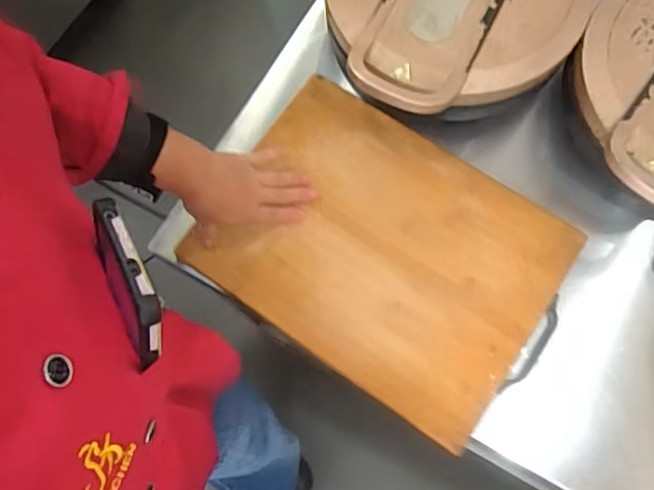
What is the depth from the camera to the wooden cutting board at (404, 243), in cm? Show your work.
Edge pixels: (257, 146), (530, 336)
Physical span across the line of sight ≈ 39.8 cm
Span in the image = √((530 - 257)² + (336 - 146)²) = 333 px
Focal length ≈ 540 px
Distance from the camera = focal length × physical span / span in the image = 540 × 39.8 / 333 = 64.5 cm
